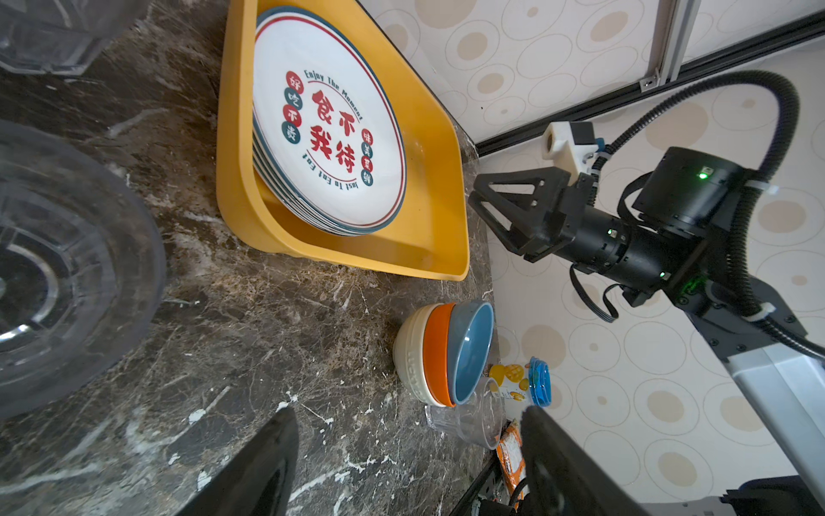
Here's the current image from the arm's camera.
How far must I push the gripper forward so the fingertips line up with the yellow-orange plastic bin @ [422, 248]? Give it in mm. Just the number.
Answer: 366
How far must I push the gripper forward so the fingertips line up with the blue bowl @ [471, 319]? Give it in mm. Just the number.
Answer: 190
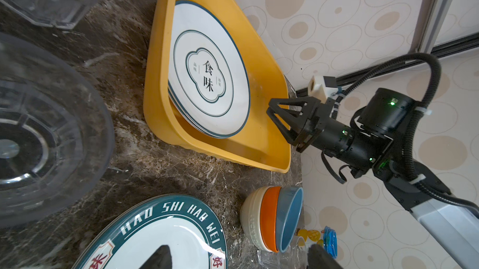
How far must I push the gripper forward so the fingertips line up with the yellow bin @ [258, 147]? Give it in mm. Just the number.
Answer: 348
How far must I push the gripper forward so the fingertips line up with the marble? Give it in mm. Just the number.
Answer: 34
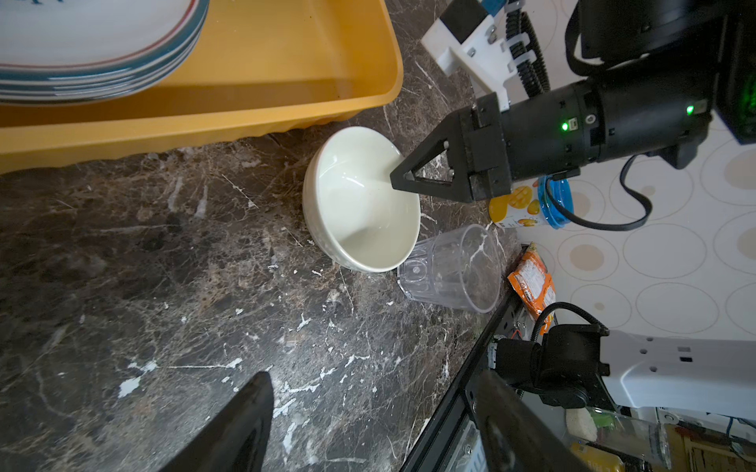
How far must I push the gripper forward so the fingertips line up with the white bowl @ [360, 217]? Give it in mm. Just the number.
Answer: 193
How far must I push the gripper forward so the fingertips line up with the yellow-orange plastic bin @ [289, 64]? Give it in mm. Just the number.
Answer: 235
